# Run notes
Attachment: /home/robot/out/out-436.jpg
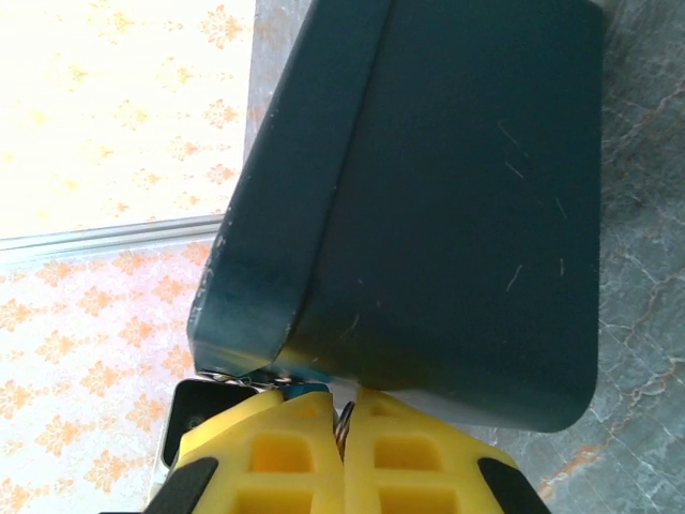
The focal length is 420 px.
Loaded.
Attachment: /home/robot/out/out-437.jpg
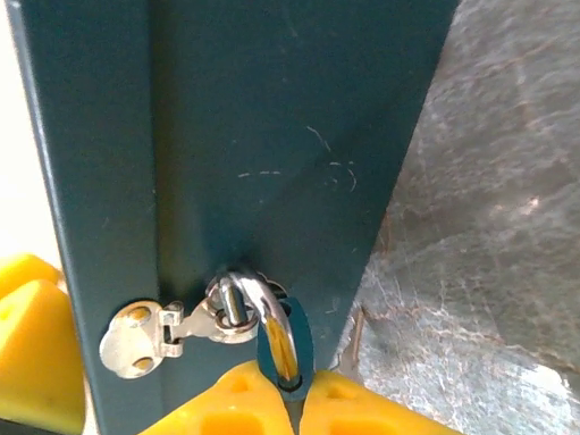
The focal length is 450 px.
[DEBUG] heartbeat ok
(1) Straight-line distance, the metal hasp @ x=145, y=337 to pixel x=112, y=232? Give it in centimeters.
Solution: 2.8
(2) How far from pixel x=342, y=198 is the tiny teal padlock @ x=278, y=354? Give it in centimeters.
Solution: 3.9
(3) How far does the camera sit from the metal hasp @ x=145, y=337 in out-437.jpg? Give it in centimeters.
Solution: 9.4
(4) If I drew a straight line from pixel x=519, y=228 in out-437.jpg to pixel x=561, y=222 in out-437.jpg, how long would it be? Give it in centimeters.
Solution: 0.8
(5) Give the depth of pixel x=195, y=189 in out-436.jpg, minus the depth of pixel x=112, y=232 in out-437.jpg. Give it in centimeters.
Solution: 69.2
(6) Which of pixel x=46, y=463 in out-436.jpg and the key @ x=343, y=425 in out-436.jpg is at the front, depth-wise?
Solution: key @ x=343, y=425 in out-436.jpg
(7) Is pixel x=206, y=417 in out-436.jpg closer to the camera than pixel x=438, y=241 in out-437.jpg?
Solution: no
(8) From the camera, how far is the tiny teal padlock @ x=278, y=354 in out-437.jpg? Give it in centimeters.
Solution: 8.4
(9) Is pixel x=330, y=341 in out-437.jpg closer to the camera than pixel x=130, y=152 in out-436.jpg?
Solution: yes
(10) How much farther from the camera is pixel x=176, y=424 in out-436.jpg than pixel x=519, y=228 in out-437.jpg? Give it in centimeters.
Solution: 10.2
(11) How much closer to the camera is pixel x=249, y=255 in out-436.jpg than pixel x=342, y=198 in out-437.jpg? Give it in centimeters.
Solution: 3.7
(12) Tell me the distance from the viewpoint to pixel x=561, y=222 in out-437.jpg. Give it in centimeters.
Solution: 7.5
